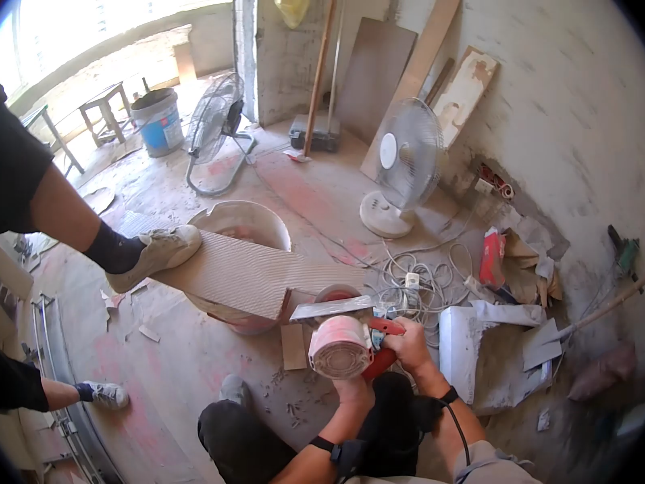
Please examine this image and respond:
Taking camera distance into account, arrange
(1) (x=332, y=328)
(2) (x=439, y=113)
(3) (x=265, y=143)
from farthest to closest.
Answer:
(3) (x=265, y=143) → (2) (x=439, y=113) → (1) (x=332, y=328)

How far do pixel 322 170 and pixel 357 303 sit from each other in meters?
0.945

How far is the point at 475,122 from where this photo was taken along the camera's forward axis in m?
0.875

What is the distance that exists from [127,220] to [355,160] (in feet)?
3.688

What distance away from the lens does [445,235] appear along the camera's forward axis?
1121mm

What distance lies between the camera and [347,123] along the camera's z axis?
54.23 inches

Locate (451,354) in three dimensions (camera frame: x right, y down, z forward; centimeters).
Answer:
(43.9, 38.3, 70.0)

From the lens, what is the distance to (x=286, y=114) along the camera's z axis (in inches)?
56.29

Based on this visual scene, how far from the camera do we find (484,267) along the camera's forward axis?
0.983m

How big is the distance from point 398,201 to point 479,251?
505mm

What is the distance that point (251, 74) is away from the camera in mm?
1118

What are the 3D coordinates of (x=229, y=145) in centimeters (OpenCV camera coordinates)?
(-51.7, -54.0, 125.3)

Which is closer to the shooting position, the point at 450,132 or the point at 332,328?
the point at 332,328

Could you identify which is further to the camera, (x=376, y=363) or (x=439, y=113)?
(x=439, y=113)

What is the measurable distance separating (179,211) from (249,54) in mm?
916

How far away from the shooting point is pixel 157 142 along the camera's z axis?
1101 millimetres

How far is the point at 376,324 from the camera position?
1.381 feet

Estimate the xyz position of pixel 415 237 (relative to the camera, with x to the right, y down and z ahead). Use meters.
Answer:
(0.424, -0.021, 1.076)

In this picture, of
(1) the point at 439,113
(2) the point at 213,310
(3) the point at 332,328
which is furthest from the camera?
(1) the point at 439,113

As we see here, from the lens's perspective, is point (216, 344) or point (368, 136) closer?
point (216, 344)

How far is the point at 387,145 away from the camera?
0.819 m

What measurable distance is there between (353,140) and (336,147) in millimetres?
185

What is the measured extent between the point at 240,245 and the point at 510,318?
101.6cm
